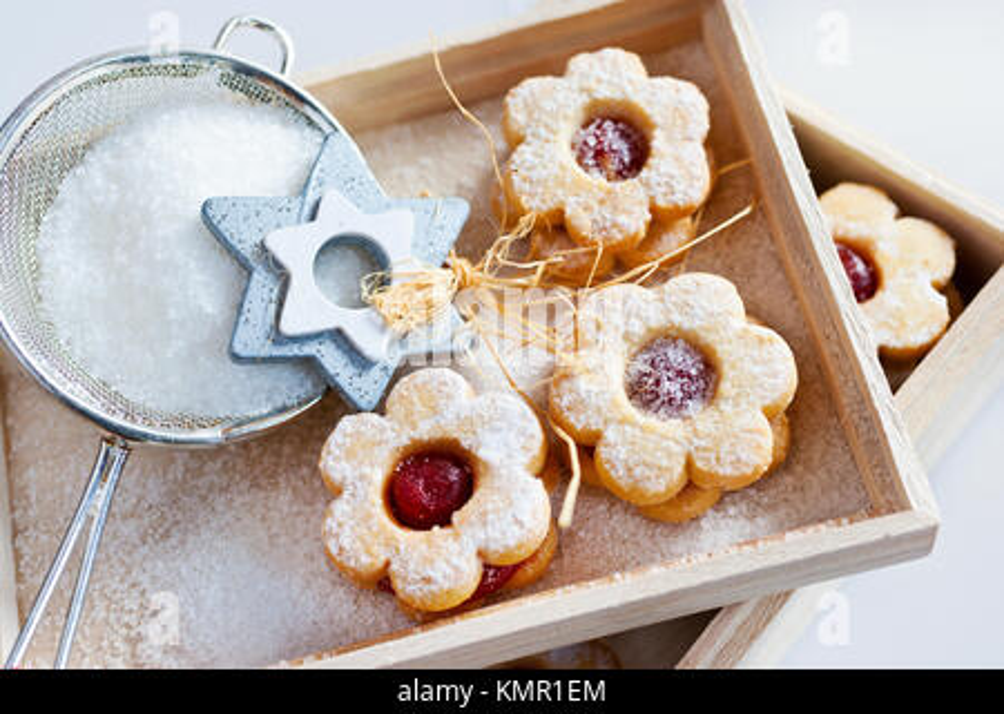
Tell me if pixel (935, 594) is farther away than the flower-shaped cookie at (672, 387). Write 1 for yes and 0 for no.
1
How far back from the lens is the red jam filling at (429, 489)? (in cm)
approximately 39.6 cm
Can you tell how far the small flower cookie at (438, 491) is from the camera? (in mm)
approximately 395 mm
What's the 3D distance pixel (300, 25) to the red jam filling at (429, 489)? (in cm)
approximately 18.5 cm
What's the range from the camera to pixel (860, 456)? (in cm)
approximately 39.7 cm
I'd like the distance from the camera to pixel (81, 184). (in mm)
approximately 416 mm
